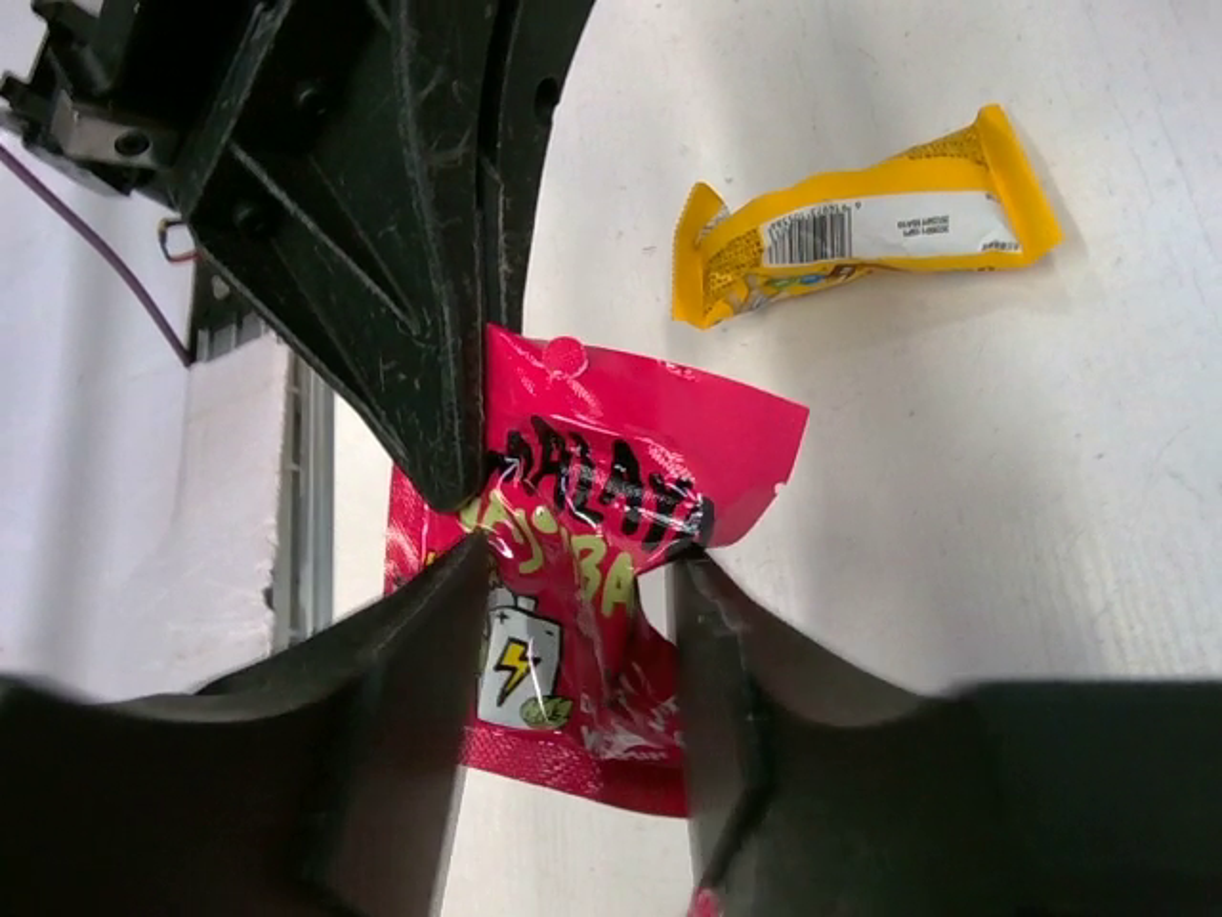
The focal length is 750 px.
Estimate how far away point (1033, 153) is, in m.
0.261
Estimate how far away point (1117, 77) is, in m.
0.253
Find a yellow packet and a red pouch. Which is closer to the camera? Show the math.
Yellow packet: pixel (957, 201), depth ≈ 24.2 cm
Red pouch: pixel (631, 459), depth ≈ 13.4 cm
Depths: 13.4 < 24.2
Closer: red pouch
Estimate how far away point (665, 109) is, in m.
0.349
